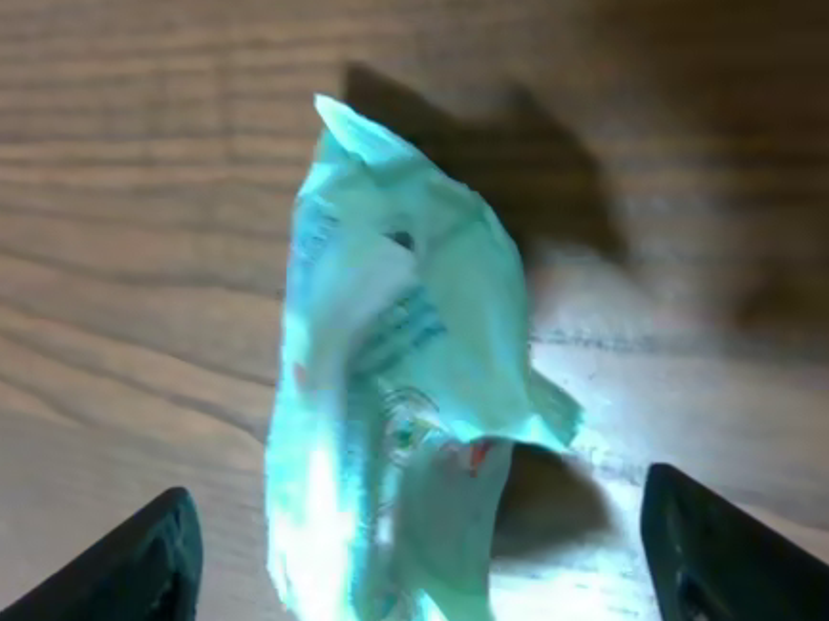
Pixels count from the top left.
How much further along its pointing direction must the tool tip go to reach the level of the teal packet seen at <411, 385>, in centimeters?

That'd be 1.6 cm.

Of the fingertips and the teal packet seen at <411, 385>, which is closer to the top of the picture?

The teal packet seen at <411, 385> is nearer the top of the picture than the fingertips.

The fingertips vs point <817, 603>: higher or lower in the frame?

In the frame, the fingertips appear higher than point <817, 603>.

